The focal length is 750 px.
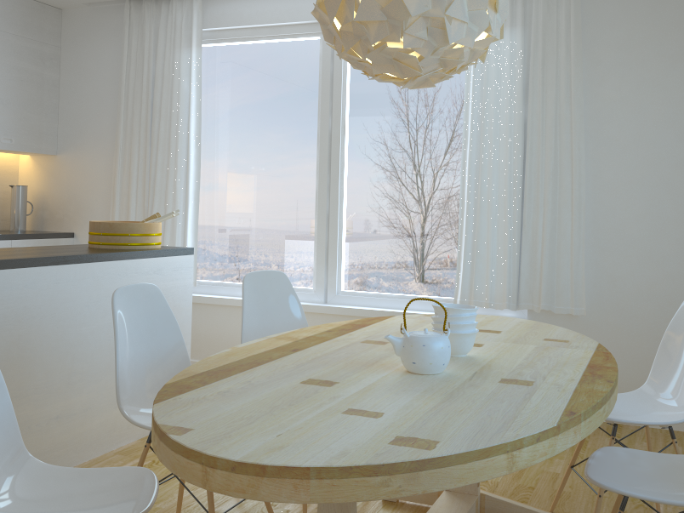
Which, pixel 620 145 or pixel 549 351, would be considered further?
pixel 620 145

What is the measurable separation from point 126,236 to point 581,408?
9.05ft

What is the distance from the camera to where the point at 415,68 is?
2.27m

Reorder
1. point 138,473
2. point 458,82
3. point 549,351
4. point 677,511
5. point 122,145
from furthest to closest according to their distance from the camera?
1. point 122,145
2. point 458,82
3. point 677,511
4. point 549,351
5. point 138,473

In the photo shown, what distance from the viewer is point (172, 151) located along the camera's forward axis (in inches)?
213

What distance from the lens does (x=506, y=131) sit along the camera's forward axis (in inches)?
175

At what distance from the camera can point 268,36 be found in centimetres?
524

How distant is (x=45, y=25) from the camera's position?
5.73 meters

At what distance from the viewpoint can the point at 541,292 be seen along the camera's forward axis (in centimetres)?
438

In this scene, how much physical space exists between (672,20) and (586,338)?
2298 millimetres

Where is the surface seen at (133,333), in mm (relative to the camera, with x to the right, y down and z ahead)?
(-728, 267, 2683)

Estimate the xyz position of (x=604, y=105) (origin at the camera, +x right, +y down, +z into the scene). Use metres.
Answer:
(1.53, -0.88, 4.30)

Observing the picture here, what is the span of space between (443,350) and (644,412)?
119 cm

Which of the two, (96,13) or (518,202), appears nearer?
(518,202)

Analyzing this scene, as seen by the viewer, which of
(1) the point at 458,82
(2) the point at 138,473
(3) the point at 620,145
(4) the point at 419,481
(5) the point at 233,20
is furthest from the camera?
(5) the point at 233,20

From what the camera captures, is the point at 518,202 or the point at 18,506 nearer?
the point at 18,506

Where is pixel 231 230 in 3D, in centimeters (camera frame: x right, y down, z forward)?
(-79, -19, 545)

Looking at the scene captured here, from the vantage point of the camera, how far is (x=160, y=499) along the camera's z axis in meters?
3.14

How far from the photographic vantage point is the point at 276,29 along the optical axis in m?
5.19

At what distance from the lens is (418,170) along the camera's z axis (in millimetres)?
4868

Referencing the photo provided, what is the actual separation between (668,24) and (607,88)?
1.57 ft

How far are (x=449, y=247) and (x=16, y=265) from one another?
2.64 m

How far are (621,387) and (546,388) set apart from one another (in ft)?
8.54
